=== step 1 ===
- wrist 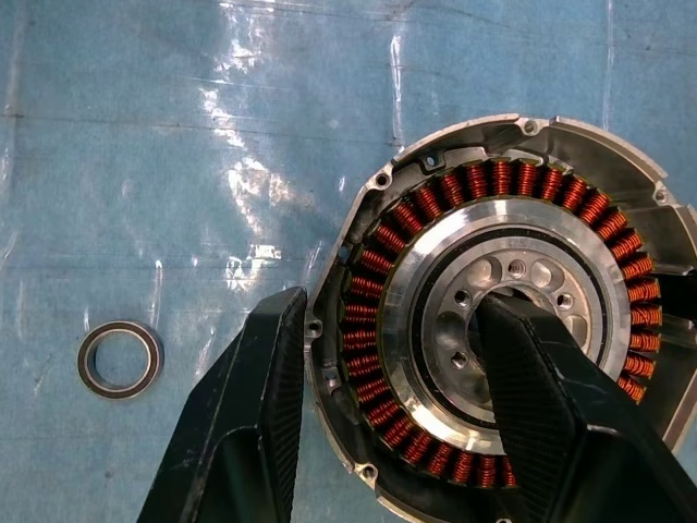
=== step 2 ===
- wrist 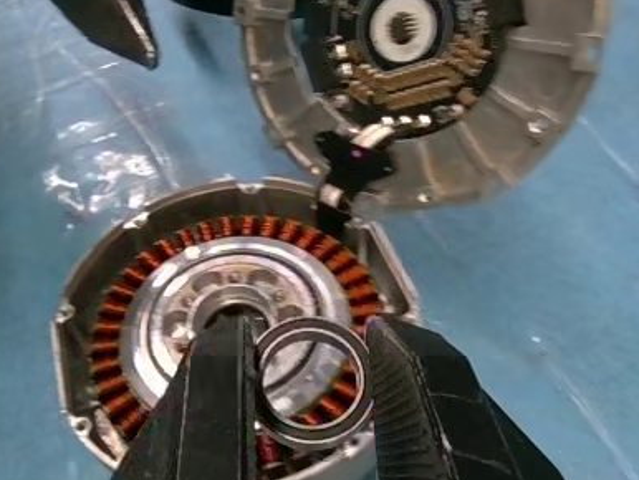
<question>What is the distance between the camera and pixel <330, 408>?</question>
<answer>Pixel <330, 408> sits 15.0 cm from the camera.</answer>
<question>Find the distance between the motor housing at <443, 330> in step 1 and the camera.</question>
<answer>The motor housing at <443, 330> in step 1 is at a depth of 10.0 cm.</answer>
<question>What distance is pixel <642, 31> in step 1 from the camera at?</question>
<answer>The distance between the camera and pixel <642, 31> in step 1 comes out to 13.8 cm.</answer>
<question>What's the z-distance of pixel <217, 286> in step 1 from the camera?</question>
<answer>The z-distance from the camera to pixel <217, 286> in step 1 is 11.5 cm.</answer>
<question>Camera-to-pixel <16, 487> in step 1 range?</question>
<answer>Pixel <16, 487> in step 1 is at a depth of 10.8 cm.</answer>
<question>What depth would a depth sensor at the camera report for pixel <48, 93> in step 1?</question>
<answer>From the lens, pixel <48, 93> in step 1 is about 10.8 cm away.</answer>
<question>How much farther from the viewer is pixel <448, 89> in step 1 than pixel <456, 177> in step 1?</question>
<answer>Relative to the camera, pixel <448, 89> in step 1 is deeper than pixel <456, 177> in step 1 by 2.6 cm.</answer>
